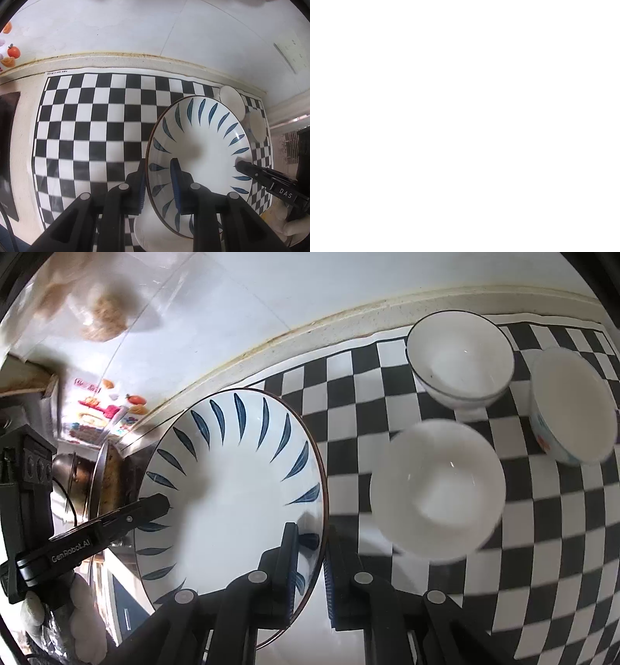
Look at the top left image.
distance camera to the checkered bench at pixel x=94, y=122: 27.3 cm
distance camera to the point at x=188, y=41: 24.6 cm
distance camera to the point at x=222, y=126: 16.7 cm
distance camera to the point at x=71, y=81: 27.8 cm
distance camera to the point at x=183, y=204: 6.8 cm
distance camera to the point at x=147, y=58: 30.2 cm
